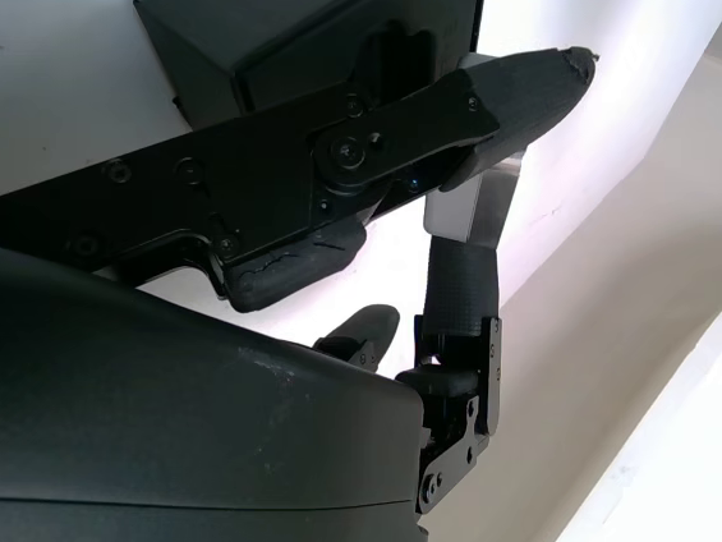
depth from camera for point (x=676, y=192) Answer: Roughly 40.4 inches.
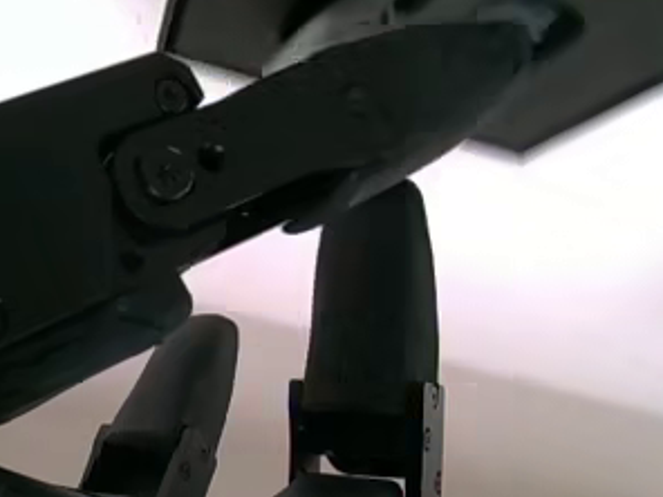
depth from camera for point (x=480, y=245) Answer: Roughly 16.2 inches.
